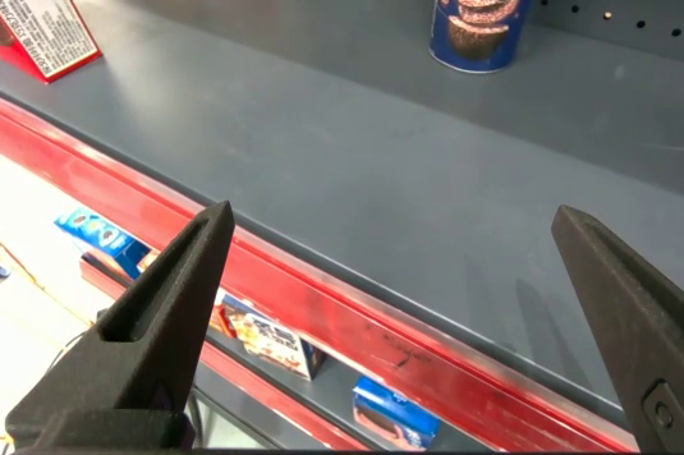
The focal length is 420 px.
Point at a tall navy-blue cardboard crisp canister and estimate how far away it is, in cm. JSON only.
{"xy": [477, 24], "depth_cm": 28.5}
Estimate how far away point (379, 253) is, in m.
0.210
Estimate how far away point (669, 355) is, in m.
0.076
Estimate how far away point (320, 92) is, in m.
0.291
